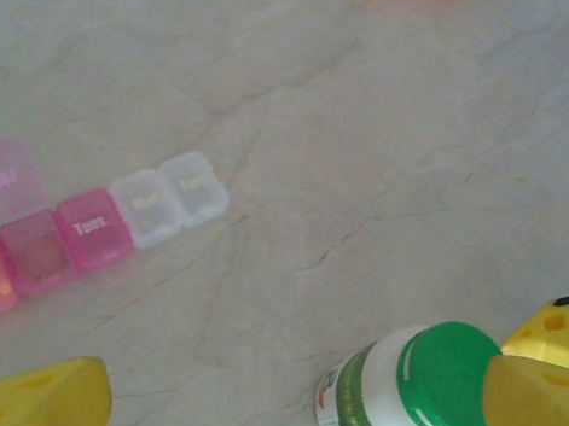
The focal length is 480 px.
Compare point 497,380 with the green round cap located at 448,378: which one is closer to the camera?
point 497,380
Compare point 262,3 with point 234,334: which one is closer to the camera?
point 234,334
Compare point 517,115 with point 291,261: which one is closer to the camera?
point 291,261
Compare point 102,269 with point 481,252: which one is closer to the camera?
point 102,269
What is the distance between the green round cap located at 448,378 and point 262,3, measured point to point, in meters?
about 0.334 metres
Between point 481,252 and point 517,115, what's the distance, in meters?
about 0.151 metres
